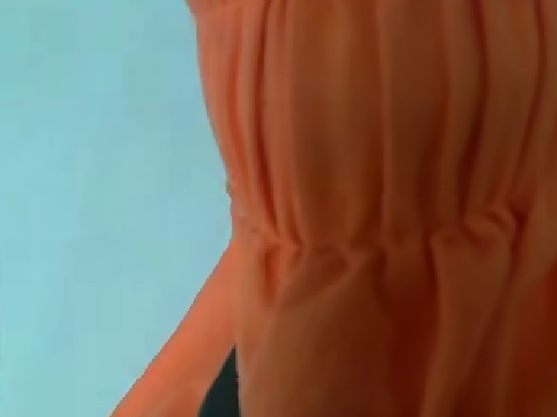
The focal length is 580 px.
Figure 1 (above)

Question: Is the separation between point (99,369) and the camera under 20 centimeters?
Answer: No

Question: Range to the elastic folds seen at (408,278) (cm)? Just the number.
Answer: 7.2

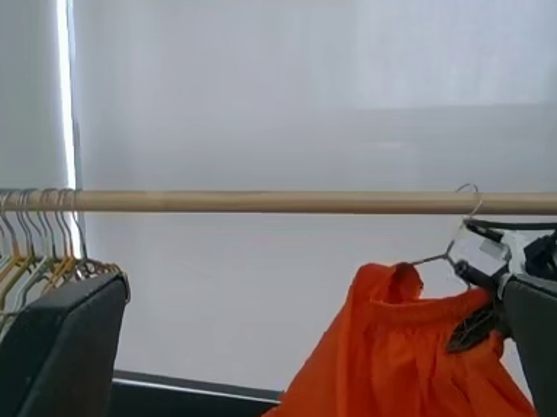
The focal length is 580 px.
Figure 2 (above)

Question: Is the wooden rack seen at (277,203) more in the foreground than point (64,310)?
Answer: No

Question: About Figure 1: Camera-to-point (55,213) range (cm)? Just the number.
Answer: 29.6

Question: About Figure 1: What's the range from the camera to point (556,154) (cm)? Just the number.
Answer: 7.7

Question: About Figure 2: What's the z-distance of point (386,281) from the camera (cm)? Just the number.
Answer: 53.6

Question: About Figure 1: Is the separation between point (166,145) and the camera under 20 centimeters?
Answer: No

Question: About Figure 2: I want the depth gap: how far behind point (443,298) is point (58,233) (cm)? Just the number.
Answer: 24.0

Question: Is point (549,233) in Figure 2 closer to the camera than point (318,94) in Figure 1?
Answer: No

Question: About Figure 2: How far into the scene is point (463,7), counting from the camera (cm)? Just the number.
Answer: 116.6

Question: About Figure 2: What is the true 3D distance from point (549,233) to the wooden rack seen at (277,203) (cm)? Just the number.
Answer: 31.0

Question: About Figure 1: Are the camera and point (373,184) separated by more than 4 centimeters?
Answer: Yes

